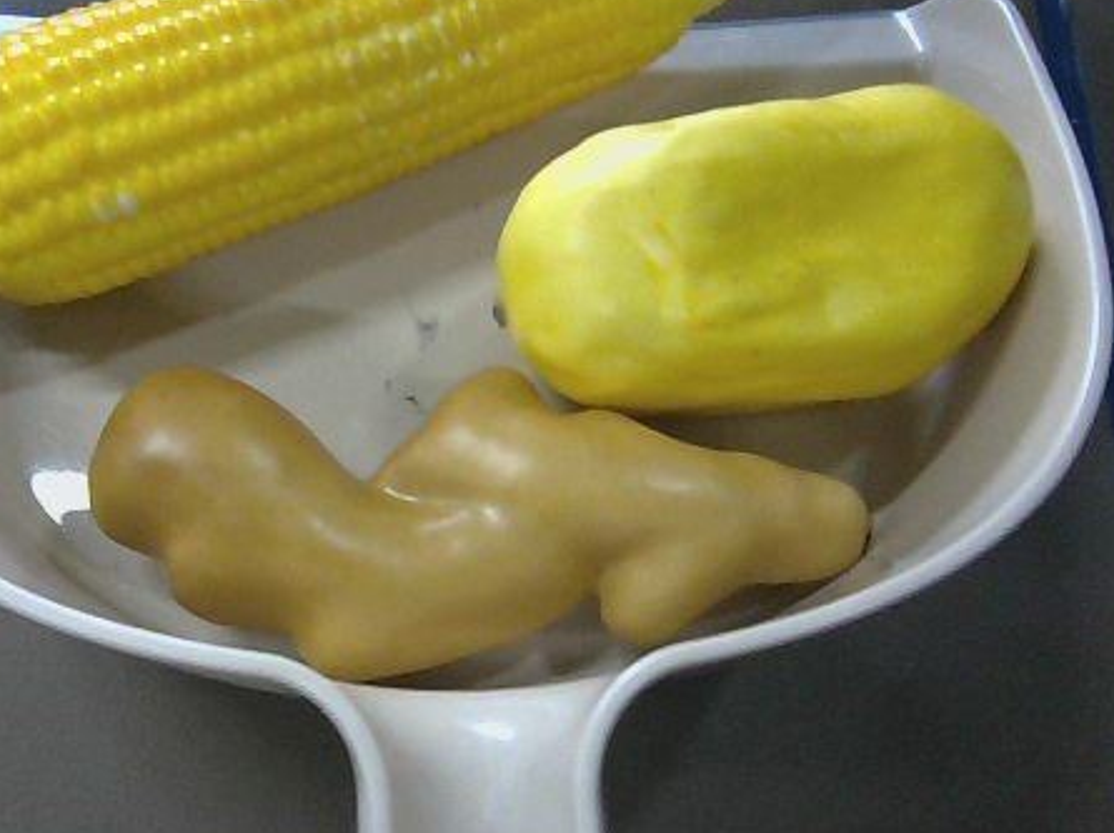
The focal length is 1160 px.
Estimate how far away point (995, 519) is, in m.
0.170
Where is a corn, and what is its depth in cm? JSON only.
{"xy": [173, 118], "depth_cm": 20.2}
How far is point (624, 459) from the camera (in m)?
0.184
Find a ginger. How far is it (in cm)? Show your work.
Position in the image: (516, 511)
Edge pixels: (101, 524), (867, 524)
Apparent size = 867 - 101 = 766 px
Actual size ≈ 12.5 cm
Distance from the camera = focal length · actual size / apparent size = 1160 · 12.5 / 766 = 18.9 cm
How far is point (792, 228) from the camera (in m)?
0.187
